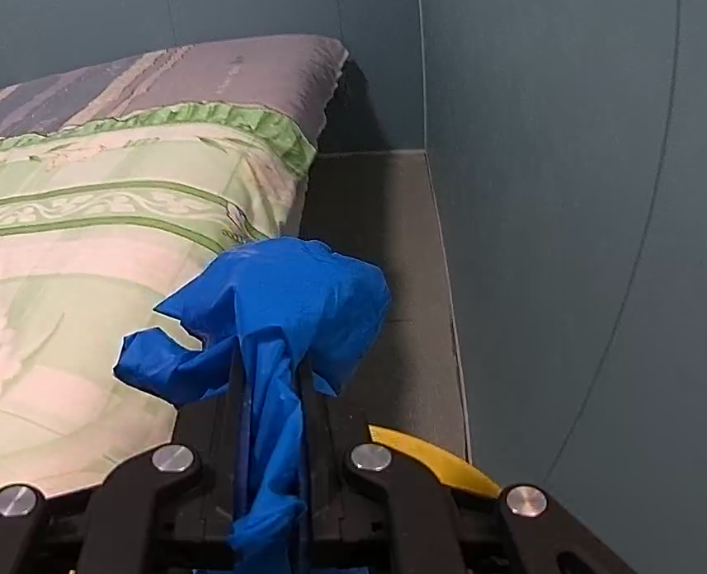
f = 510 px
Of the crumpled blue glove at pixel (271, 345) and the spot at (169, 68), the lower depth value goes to the crumpled blue glove at pixel (271, 345).
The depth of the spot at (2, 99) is 1.42 m.
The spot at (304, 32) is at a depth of 1.53 m.
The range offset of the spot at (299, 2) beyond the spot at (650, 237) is 1.20 m.
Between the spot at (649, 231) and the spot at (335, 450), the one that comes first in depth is the spot at (335, 450).
